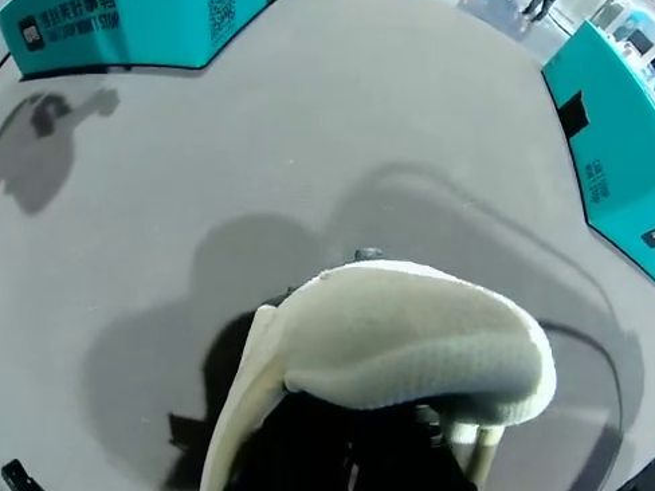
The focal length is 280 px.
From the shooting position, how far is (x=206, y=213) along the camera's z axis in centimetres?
15.3

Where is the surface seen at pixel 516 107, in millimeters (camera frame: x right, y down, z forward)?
(208, -158, 242)

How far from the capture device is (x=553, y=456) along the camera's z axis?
13.2 centimetres

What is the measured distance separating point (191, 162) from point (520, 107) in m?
0.333

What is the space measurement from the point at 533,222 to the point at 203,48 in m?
0.304

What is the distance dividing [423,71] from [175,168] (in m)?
0.231

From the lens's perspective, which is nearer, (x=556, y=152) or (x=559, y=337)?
(x=559, y=337)

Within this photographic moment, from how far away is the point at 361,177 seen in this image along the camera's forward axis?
0.577 feet

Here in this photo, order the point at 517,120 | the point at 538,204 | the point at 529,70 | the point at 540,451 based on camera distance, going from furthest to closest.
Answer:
the point at 529,70 → the point at 517,120 → the point at 538,204 → the point at 540,451

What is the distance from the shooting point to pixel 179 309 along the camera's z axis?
135mm

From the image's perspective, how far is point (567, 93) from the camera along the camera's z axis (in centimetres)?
24.4

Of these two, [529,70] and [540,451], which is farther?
[529,70]

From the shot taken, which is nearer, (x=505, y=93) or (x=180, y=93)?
(x=180, y=93)

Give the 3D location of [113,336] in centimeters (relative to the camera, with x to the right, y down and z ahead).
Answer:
(-12.3, 5.0, 12.3)

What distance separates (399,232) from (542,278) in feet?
0.433

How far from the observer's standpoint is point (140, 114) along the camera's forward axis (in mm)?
167

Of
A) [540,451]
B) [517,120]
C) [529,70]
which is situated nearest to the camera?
[540,451]

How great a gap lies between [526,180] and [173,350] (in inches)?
11.63

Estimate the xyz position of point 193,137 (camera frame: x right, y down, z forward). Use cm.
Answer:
(-9.0, -7.2, 16.7)

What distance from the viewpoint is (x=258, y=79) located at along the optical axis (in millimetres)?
190

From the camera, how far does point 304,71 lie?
19.9 centimetres

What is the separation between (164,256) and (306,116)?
13.0cm

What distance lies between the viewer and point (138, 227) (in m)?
0.144
